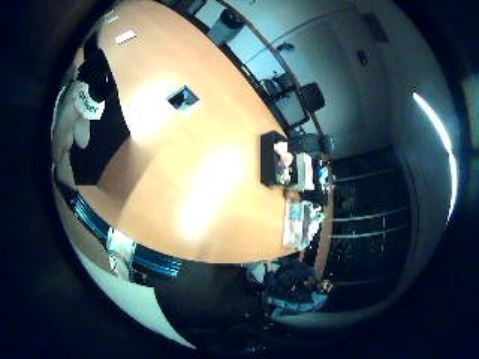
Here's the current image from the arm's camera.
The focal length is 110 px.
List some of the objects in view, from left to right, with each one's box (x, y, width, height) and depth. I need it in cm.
- black box: [260, 132, 27, 55]; 79.5 cm
- black office chair: [299, 82, 26, 30]; 91.1 cm

